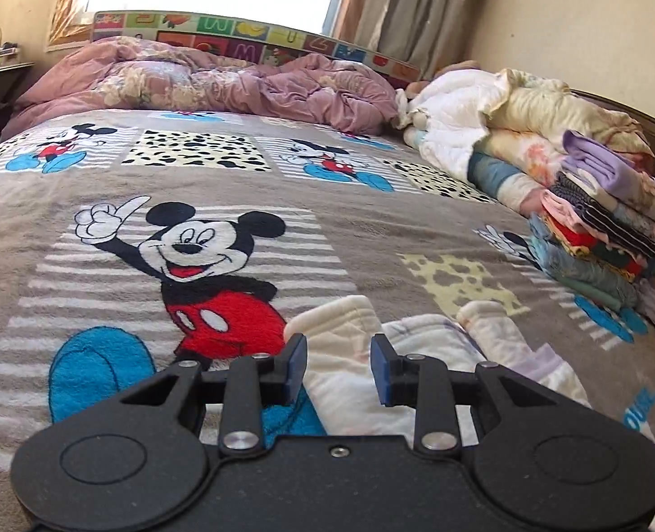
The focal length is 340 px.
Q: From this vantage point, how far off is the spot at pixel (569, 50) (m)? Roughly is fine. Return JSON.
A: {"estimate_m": 1.01}
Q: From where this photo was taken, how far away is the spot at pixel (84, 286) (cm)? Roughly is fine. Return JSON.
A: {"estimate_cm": 21}
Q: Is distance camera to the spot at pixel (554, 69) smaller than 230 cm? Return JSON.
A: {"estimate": true}
